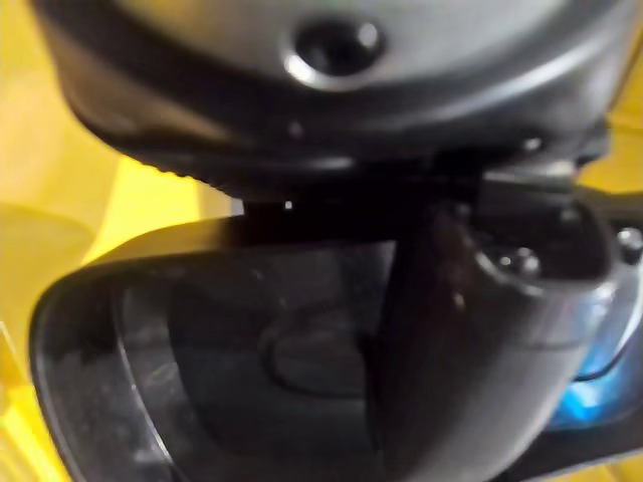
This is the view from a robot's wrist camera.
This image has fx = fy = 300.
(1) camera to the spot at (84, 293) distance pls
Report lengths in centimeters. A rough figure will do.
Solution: About 9 centimeters
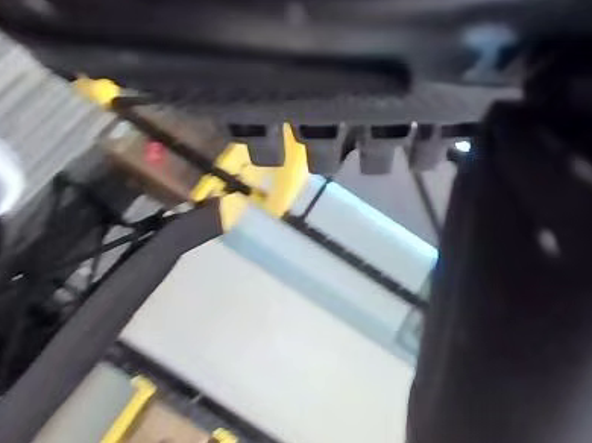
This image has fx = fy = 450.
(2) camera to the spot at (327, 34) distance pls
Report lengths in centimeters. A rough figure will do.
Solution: About 5 centimeters
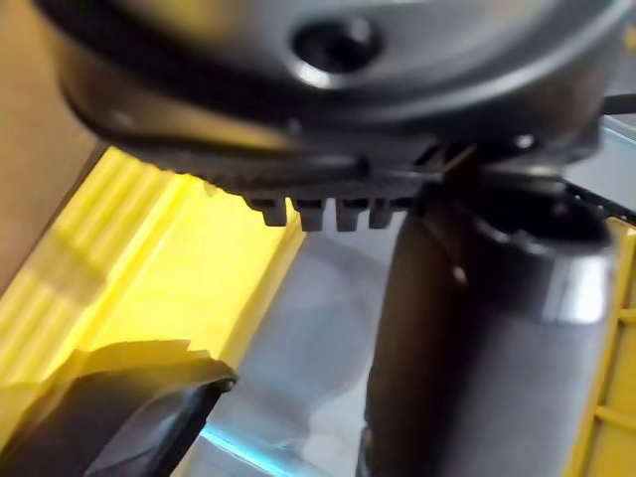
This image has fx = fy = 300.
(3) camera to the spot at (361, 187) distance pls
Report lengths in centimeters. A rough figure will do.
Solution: About 7 centimeters
